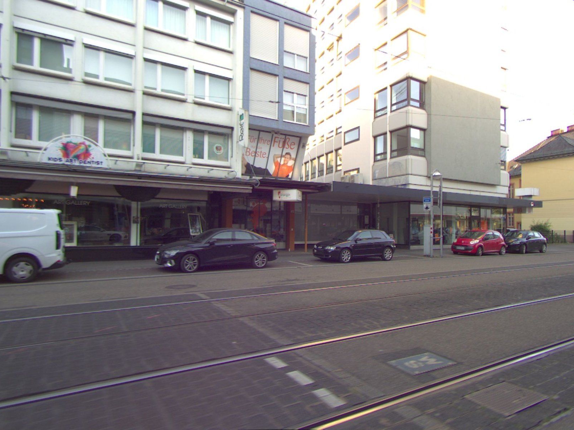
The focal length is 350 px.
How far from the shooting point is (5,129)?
1267 cm

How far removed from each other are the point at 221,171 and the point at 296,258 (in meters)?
5.51

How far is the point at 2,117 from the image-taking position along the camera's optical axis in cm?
1250

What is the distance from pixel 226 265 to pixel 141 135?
713 cm

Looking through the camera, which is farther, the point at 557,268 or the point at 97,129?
the point at 97,129

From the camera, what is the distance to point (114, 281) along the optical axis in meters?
9.31

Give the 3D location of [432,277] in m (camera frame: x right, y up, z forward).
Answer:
(3.90, -1.63, 9.55)

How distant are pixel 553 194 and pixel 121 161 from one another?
139 ft

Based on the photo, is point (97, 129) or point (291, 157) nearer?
point (97, 129)

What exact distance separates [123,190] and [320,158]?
23.6m

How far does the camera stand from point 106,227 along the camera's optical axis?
24456 mm

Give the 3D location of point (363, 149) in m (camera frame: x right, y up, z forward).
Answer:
(5.94, 4.86, 27.40)

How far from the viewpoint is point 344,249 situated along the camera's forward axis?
50.7 ft

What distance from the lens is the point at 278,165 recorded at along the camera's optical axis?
66.1ft

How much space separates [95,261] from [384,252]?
12.3 meters

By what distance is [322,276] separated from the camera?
400 inches

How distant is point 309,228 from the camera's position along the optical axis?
74.7ft

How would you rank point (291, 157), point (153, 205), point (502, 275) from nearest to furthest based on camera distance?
point (502, 275) < point (291, 157) < point (153, 205)

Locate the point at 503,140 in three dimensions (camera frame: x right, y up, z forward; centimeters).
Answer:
(1832, 608, 3011)

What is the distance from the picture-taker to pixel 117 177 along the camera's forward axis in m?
13.1

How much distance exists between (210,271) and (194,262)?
34.9 inches

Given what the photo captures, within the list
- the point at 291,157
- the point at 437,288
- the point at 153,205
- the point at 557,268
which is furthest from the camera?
the point at 153,205
